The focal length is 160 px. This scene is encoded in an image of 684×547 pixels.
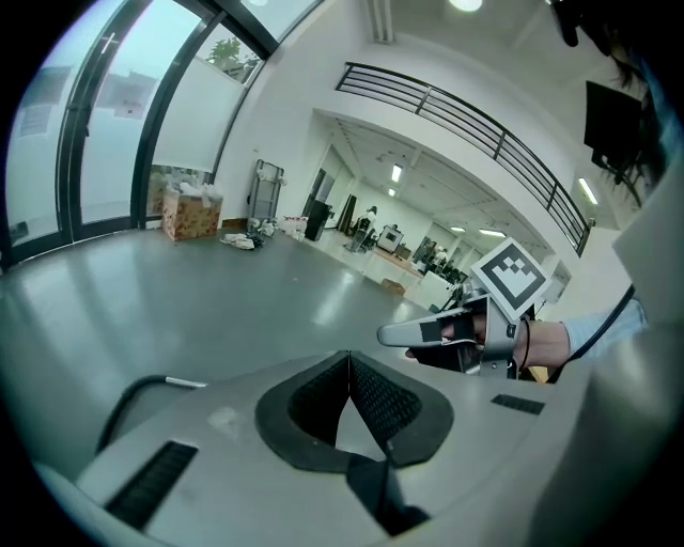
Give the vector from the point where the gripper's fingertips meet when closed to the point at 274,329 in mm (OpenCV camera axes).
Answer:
(-503, 335, 912)

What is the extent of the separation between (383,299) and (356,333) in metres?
1.020

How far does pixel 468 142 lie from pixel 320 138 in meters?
2.758

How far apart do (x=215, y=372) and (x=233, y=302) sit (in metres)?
0.546

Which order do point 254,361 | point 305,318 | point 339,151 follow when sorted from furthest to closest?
point 339,151 → point 305,318 → point 254,361

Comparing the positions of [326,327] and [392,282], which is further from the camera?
[392,282]

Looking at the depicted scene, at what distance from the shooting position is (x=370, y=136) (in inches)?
112.02

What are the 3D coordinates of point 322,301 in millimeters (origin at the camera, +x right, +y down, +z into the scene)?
(-241, 287, 1580)

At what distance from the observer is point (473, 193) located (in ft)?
9.000

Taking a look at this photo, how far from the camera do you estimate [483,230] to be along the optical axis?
363.9 centimetres

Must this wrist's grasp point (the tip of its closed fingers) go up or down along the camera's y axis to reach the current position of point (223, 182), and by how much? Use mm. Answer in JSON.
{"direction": "up", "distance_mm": 1217}

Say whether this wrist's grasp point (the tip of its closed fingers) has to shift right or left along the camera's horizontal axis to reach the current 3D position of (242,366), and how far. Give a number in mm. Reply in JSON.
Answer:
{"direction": "left", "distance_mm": 558}

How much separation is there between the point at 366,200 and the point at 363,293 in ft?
17.578

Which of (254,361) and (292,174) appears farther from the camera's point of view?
(292,174)

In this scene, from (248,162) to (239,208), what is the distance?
670 mm

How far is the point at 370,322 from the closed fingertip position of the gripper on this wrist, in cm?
160.5

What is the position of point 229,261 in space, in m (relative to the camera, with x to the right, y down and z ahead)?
(-1.173, -0.118, 1.415)

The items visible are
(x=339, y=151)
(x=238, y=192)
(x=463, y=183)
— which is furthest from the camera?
(x=339, y=151)

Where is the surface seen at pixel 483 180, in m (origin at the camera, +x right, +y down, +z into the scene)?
(2.054, -1.399, 1.800)

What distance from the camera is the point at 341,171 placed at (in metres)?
5.030

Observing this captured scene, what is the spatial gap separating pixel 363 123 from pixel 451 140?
1378 millimetres

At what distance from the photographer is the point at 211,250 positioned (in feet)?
4.586

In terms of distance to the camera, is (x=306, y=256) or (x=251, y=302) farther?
(x=306, y=256)

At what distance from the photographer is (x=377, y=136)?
8.752ft

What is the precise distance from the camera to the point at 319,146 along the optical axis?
9.652ft

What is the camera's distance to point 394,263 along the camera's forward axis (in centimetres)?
275.2

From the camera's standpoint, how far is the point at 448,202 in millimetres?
4052
